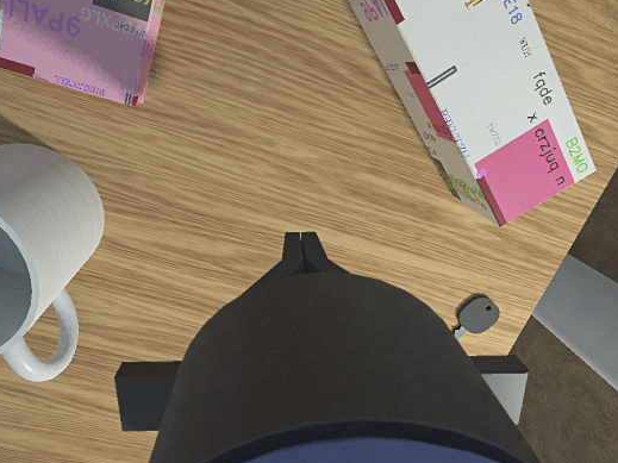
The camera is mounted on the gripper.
From the fingertips, how far forward (along the gripper axis) is the box at (76,23)? Use millimetres. Answer: Approximately 50 millimetres
How far in front of the end effector tip, along its axis, is point (61,321)? Use millimetres. Answer: Approximately 46 millimetres
How far do the arm's fingertips sit from the key? Use millimetres. Answer: Approximately 181 millimetres
To line the hand up with the box at (76,23), how far left or right, and how far up or down? Use millimetres. Answer: Left 106 millimetres and up 97 millimetres
How much farther forward along the tool axis is the box at (475,72) than the fingertips? Use millimetres. Answer: Approximately 33 millimetres
State the lateral offset of the box at (475,72) with respect to the gripper tips. Use millimetres. Answer: Right 82 millimetres
Side of point (61,321) with respect to the end effector: left or right? Answer: Left
What planar move lines the claw up with point (113,406), no forward motion? Use millimetres. Answer: Left 127 millimetres and down 156 millimetres
